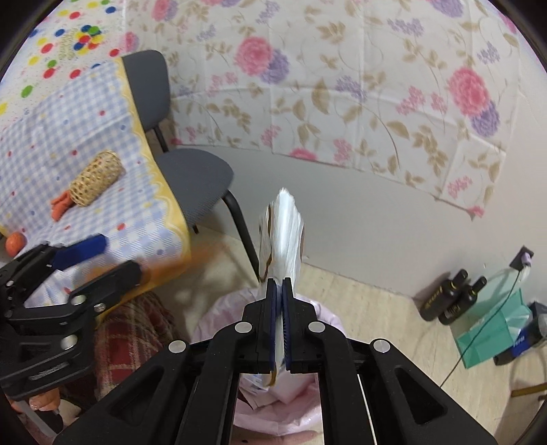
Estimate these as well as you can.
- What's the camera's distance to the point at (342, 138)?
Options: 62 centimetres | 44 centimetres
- 44 centimetres
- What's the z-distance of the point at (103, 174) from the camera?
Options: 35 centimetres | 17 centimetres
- 35 centimetres
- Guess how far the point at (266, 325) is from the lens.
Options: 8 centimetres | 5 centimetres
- 8 centimetres
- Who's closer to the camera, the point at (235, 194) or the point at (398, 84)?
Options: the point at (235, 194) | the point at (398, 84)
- the point at (398, 84)
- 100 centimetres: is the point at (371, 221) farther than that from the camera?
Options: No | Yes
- No
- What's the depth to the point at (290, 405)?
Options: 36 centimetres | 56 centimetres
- 36 centimetres
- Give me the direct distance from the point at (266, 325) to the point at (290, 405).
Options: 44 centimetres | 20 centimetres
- 44 centimetres
